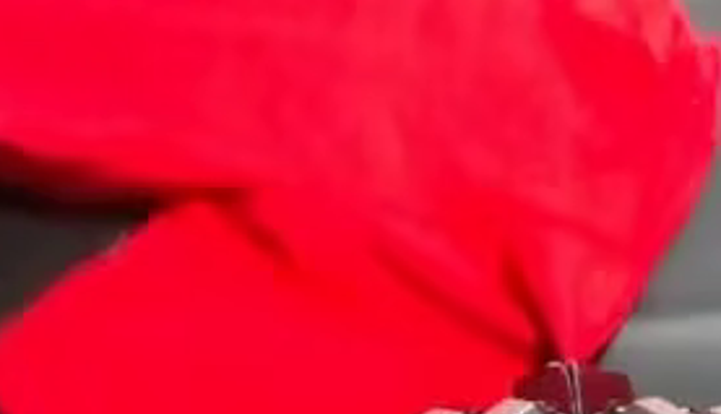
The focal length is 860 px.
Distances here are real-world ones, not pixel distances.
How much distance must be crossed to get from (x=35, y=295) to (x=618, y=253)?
17.6 centimetres

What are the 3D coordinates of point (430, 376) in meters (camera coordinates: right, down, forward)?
(0.022, 0.050, 0.257)

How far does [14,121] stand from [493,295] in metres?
0.173

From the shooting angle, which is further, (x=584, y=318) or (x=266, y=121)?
(x=266, y=121)

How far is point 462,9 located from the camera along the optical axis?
0.355 meters

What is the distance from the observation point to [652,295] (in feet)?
0.855

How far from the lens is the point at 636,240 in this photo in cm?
26.2

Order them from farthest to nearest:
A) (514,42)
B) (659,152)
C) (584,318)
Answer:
(514,42)
(659,152)
(584,318)

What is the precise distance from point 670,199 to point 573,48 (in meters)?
0.083

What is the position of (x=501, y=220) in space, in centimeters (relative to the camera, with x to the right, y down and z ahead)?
(4.5, 0.4, 26.9)

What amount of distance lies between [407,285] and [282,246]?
0.042 meters

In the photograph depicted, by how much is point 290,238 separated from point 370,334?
0.135 ft

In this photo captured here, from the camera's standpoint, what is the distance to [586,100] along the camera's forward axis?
0.309 metres

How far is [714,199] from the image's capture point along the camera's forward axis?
288 millimetres

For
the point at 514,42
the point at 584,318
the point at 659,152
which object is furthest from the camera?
the point at 514,42

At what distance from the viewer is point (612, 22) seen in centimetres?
33.8

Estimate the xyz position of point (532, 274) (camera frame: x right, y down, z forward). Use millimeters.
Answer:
(53, 21, 256)

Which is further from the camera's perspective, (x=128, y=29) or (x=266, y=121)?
(x=128, y=29)

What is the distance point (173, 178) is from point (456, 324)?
4.13 inches

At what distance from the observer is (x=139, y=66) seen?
34.1 centimetres

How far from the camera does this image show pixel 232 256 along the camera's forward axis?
10.92 inches

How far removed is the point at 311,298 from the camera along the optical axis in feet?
0.865
